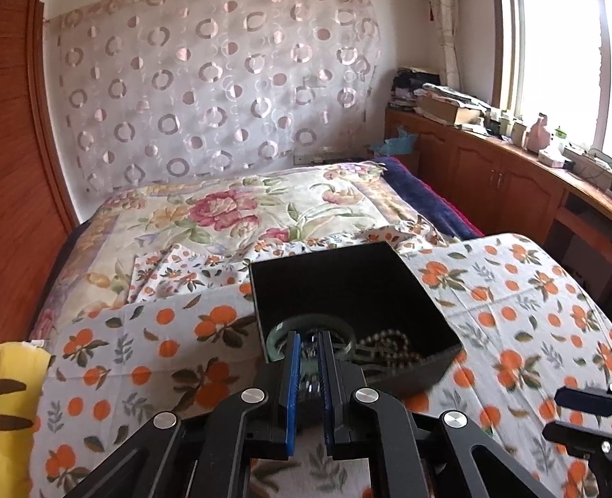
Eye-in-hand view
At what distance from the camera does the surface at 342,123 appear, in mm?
Its depth is about 1963 millimetres.

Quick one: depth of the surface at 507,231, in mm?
The depth is 1215 millimetres.

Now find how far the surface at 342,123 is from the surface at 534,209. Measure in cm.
Estimated: 144.2 centimetres.

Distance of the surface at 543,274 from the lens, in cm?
Estimated at 29.4 centimetres.

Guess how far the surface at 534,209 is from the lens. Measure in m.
That's 1.017 metres.

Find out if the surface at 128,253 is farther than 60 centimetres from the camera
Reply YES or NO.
YES

